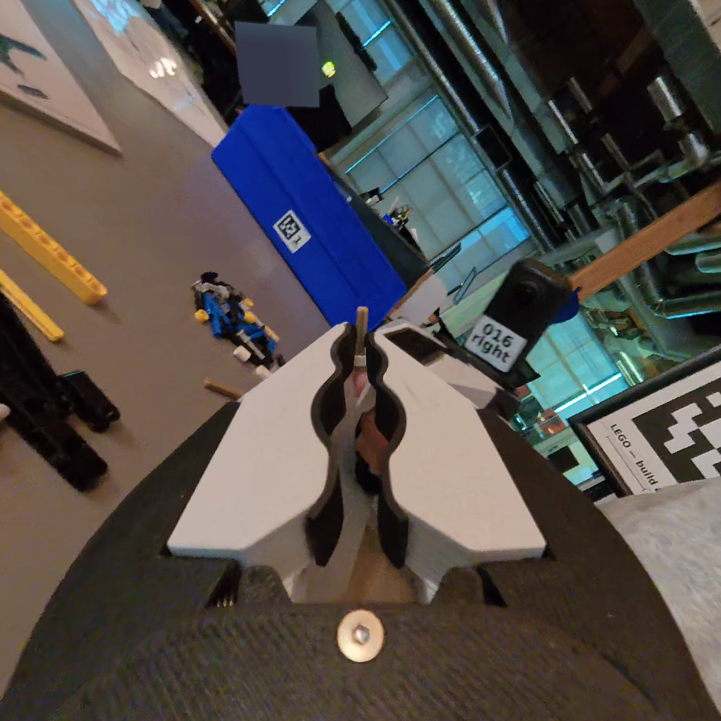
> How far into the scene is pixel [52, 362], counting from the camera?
14.1 cm
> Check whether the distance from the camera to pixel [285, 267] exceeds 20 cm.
yes
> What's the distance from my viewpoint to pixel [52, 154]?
21.4 cm
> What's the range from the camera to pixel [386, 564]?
26.6 cm
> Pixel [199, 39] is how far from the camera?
206.7 cm
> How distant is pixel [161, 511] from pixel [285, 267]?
42.7 cm
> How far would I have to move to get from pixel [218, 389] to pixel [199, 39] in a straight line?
260.7 cm
